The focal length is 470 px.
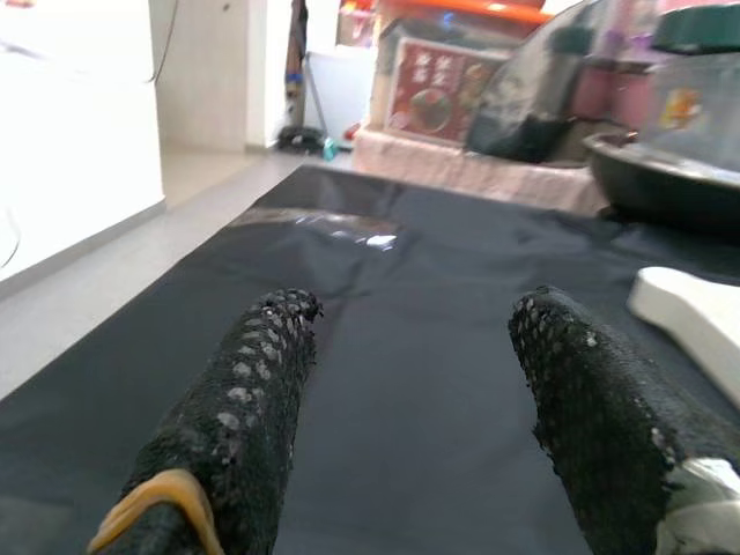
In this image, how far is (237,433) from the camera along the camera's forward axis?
6.0 centimetres

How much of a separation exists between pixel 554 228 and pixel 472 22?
548 millimetres

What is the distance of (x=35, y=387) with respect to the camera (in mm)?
242

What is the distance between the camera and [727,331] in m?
0.347

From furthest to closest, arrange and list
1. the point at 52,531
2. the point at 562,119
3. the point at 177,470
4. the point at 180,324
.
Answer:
the point at 562,119
the point at 180,324
the point at 52,531
the point at 177,470

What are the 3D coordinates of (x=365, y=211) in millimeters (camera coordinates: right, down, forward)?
(-2, -73, 552)

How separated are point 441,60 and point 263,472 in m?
1.011

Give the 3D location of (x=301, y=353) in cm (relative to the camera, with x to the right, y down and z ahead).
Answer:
(-1.3, 1.5, 8.8)

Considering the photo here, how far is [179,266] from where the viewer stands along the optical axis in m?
0.374

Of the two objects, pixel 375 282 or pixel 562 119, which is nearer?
pixel 375 282

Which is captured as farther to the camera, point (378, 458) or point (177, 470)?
point (378, 458)

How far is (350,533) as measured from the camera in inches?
7.75

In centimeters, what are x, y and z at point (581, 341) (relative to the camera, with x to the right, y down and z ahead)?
(3.5, 1.1, 7.6)

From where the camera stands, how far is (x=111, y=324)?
11.73 inches

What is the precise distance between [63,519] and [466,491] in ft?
0.564

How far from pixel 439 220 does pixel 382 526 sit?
0.405 metres

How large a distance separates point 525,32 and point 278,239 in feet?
2.489

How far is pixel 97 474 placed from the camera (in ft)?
0.672

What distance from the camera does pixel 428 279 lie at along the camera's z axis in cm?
41.4

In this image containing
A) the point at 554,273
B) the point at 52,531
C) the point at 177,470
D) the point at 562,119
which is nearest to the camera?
the point at 177,470

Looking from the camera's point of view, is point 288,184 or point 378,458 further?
point 288,184

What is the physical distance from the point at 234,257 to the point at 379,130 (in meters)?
0.730

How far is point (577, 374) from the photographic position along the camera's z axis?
74 mm
